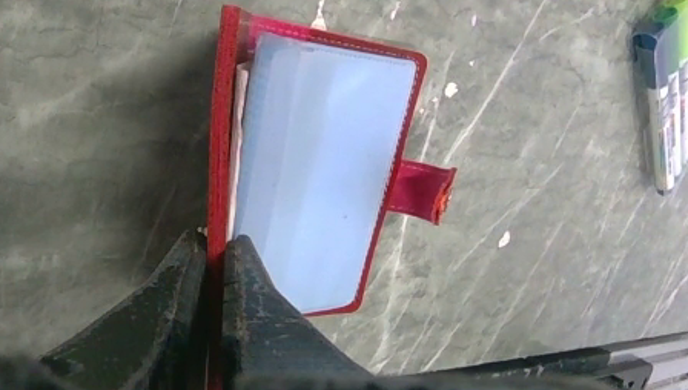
* **the surface at column 653, row 97 or the surface at column 433, row 77 nearer camera:** surface at column 433, row 77
* **closer one (the surface at column 128, row 40, the surface at column 284, row 40):** surface at column 128, row 40
* **the surface at column 323, row 115 range from camera (centimetres):** 21.6
* **greater camera distance (the surface at column 34, row 86, the surface at column 562, row 335):** surface at column 562, row 335
* **true distance the surface at column 284, row 40 to the surface at column 128, row 40 (centimetres):** 4.7
* **point-to-point distance the surface at column 562, row 335–the surface at column 653, row 97 (centimetres):** 15.9
